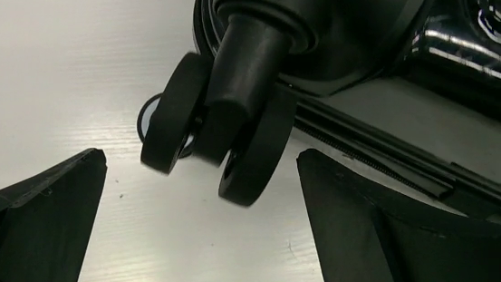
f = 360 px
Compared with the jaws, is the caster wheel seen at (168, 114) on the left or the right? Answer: Left.
